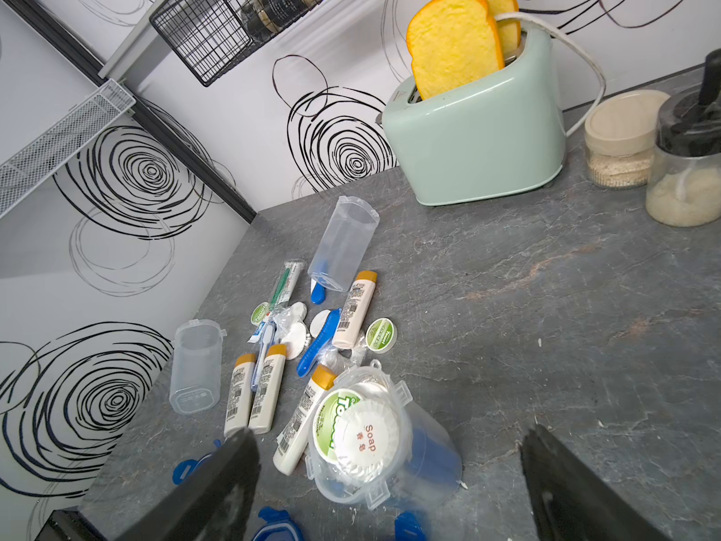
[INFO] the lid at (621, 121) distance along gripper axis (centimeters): 30
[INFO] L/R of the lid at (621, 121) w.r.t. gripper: right
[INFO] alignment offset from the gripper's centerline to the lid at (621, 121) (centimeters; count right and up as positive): 25, 8
